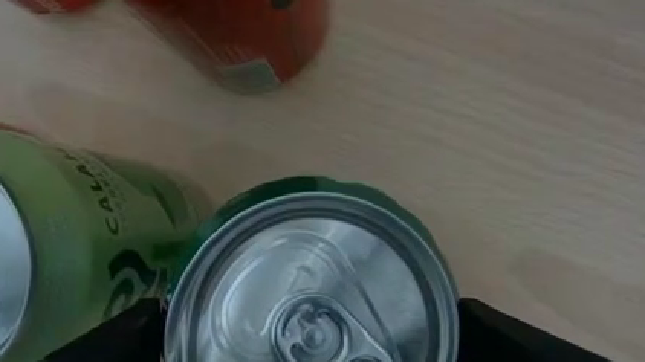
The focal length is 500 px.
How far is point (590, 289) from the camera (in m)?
0.197
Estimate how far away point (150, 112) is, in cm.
22.5
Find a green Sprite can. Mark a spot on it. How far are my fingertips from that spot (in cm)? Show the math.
Where the fingertips would meet: at (312, 326), depth ≈ 11.0 cm
Green Sprite can: at (312, 332), depth ≈ 9.1 cm
Ahead = object depth - fingertip depth = 9.1 - 11.0 = -1.9 cm
Right of the fingertips ≈ -0.2 cm
Down from the fingertips ≈ -0.2 cm
Straight-line distance = √(ahead² + right² + down²) = √((-1.9)² + (-0.2)² + (-0.2)²) = 1.9 cm
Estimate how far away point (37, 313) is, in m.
0.112
